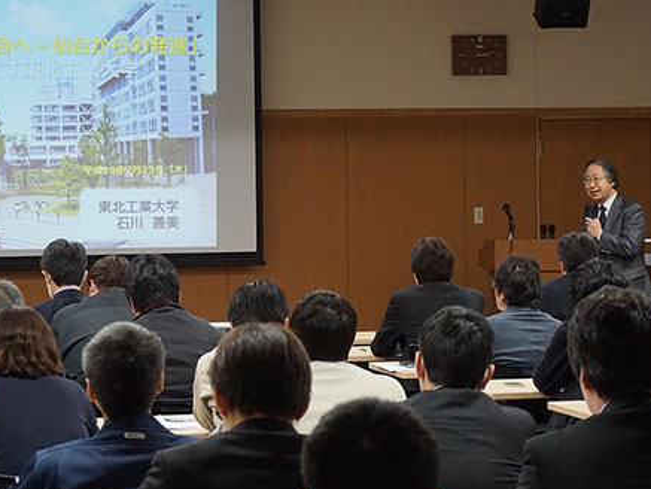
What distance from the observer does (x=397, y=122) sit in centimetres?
1153

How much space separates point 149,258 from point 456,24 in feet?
20.5

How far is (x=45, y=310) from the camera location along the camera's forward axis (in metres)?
6.96

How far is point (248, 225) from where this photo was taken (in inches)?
432

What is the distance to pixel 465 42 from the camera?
1150cm

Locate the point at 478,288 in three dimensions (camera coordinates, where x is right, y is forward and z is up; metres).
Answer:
(1.37, 11.72, -0.39)

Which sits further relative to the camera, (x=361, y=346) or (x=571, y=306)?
(x=361, y=346)

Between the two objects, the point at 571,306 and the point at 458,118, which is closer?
the point at 571,306

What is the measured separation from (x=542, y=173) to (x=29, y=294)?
15.4ft

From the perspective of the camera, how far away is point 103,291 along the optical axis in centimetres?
651

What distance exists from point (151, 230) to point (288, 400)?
8314 millimetres

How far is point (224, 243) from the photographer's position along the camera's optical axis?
1096 centimetres

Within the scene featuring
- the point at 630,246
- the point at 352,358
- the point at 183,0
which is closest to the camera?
the point at 352,358

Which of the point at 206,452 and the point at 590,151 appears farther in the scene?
the point at 590,151

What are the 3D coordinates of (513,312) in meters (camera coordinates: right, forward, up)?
(0.88, 6.15, -0.32)

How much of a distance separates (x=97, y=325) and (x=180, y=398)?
3.06 ft

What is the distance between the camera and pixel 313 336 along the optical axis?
166 inches

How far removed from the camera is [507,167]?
1175cm

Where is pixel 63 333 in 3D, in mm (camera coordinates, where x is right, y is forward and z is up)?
(-1228, 6057, -416)

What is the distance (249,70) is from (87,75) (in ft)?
4.42

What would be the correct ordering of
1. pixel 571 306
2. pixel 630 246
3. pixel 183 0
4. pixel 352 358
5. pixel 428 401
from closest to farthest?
1. pixel 428 401
2. pixel 571 306
3. pixel 352 358
4. pixel 630 246
5. pixel 183 0

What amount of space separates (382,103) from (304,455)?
9.76 meters

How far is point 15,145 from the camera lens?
10571 millimetres
